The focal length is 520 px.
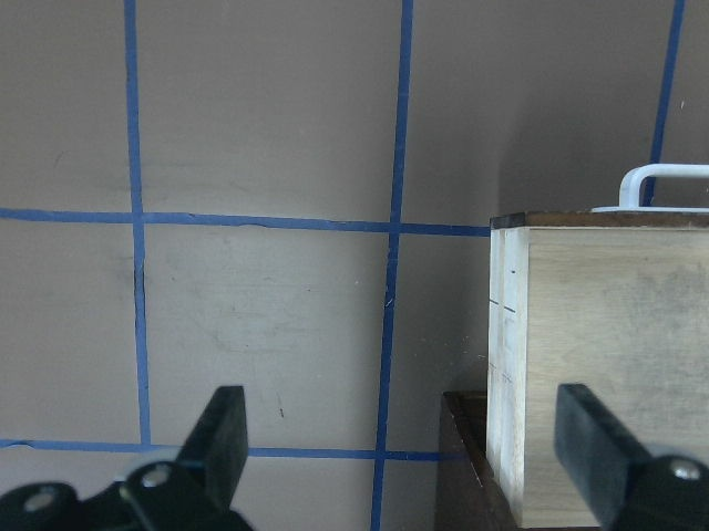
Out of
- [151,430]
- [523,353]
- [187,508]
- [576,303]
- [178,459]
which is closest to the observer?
[187,508]

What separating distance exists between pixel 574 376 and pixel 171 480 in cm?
36.2

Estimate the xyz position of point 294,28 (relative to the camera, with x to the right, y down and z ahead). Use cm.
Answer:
(-6.1, -20.7, 45.3)

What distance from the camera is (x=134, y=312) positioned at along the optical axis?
0.497 meters

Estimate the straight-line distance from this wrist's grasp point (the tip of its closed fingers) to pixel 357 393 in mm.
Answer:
373

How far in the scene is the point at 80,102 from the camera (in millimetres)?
458

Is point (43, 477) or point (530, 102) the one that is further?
point (43, 477)

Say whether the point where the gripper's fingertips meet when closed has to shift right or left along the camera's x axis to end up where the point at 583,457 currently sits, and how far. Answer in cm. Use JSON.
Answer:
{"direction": "right", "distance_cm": 4.1}

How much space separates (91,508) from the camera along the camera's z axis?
9.7 cm

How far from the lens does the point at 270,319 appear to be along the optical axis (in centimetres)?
50.3

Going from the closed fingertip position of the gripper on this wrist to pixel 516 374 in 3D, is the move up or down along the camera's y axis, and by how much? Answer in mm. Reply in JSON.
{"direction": "down", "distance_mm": 35}

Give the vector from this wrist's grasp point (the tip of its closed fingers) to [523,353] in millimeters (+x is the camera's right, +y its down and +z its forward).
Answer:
(95, 21, 186)

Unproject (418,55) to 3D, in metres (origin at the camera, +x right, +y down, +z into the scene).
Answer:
(0.049, -0.185, 0.460)

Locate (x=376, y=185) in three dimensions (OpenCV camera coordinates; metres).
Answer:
(0.012, -0.073, 0.481)

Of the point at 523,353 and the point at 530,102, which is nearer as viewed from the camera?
the point at 523,353

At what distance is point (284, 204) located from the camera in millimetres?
482

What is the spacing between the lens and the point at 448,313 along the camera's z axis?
19.97 inches

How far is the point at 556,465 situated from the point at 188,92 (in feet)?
1.437

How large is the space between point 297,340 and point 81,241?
0.727 ft

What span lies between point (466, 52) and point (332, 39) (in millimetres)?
120

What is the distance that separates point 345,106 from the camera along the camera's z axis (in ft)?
1.530

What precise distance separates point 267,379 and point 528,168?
0.324m

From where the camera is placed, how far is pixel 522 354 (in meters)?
0.345

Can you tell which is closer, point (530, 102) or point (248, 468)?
point (530, 102)

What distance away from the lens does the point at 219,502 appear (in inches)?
4.47

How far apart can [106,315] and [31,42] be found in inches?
9.89

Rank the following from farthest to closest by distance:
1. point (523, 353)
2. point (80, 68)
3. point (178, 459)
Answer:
point (80, 68), point (523, 353), point (178, 459)
